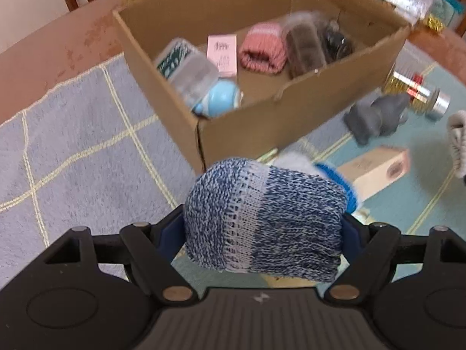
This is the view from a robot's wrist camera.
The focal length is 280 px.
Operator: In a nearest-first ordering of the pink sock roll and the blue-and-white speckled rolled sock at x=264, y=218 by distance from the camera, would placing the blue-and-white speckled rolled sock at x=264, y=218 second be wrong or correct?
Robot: wrong
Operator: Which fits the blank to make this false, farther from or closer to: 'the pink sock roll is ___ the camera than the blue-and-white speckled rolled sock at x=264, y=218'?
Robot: closer to
